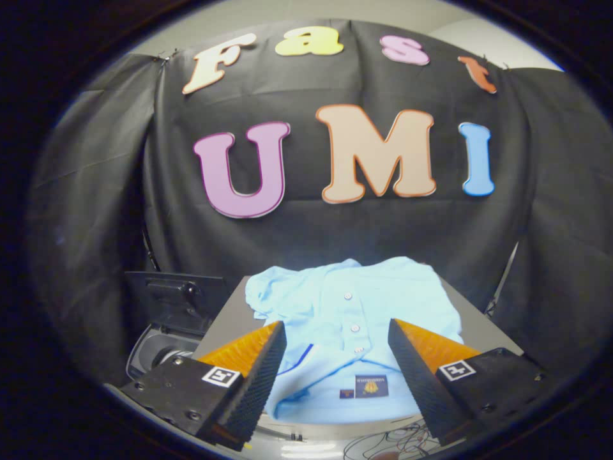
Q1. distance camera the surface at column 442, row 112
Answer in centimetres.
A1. about 47.8 centimetres

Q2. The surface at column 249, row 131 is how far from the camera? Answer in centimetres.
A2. about 52.4 centimetres

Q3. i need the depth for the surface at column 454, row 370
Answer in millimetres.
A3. about 49 millimetres

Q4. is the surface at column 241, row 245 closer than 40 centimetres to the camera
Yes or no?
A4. no

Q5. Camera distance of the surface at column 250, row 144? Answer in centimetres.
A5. about 54.0 centimetres

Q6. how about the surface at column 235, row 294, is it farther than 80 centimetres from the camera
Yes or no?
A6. no

